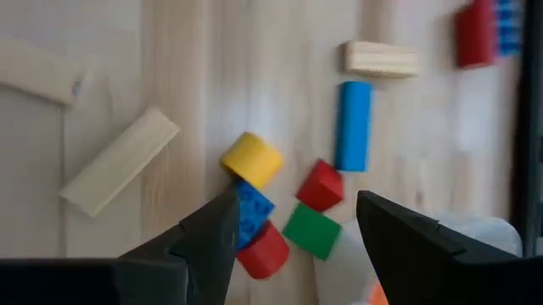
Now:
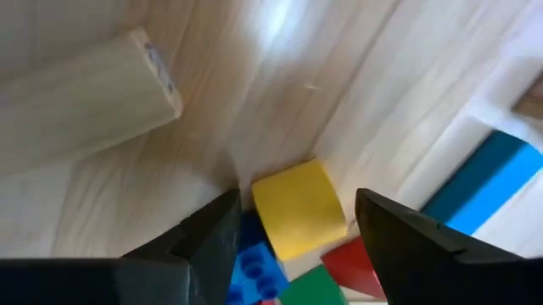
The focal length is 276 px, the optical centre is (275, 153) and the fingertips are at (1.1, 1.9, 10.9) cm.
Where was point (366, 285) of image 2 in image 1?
[331, 201]
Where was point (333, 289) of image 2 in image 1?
[323, 219]
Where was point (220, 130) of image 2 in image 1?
[200, 126]
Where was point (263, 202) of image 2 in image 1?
[233, 163]
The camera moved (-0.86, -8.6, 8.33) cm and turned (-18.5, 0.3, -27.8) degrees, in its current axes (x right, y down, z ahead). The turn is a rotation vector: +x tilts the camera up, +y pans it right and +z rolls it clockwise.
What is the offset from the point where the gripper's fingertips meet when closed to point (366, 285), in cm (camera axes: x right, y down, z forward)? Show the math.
Match in image 1: (331, 201)
Lens distortion: small
Without the rotation = (331, 201) rotated by (18.5, -0.3, 27.8) degrees = (321, 135)
Disparity in y = 135 - 285 = -150 px
Pixels from centre = 135 - 153 = -18 px
Depth = (focal length * move down - pixels from centre * move ahead) / disparity = (276 * (-8.6) - (-18) * 8.33) / (-150) = (-2373.6 - (-149.94)) / (-150) = -2223.66 / (-150) = 14.8 cm
Right of the camera = (x - centre x) * depth / focal length = (366 - 275) * 14.8 / 276 = 4.9 cm
Down from the camera = (y - centre y) * depth / focal length = (285 - 153) * 14.8 / 276 = 7.1 cm
Offset = (right, down, depth) - fingertips = (4.9, 7.1, 14.8) - (1.1, 1.9, 10.9) = (3.8, 5.2, 3.9) cm
If I closed now, would that point be between the fingertips? no
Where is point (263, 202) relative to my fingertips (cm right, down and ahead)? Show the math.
Match in image 1: (233, 163)
Lens distortion: small
Without the rotation = (233, 163) rotated by (18.5, -0.3, 27.8) degrees = (252, 52)
Disparity in y = 52 - 202 = -150 px
Pixels from centre = 52 - 153 = -101 px
Depth = (focal length * move down - pixels from centre * move ahead) / disparity = (276 * (-8.6) - (-101) * 8.33) / (-150) = (-2373.6 - (-841.33)) / (-150) = -1532.27 / (-150) = 10.2 cm
Right of the camera = (x - centre x) * depth / focal length = (263 - 275) * 10.2 / 276 = -0.4 cm
Down from the camera = (y - centre y) * depth / focal length = (202 - 153) * 10.2 / 276 = 1.8 cm
Offset = (right, down, depth) - fingertips = (-0.4, 1.8, 10.2) - (1.1, 1.9, 10.9) = (-1.5, -0.1, -0.7) cm
If I closed now, would that point be between the fingertips? yes
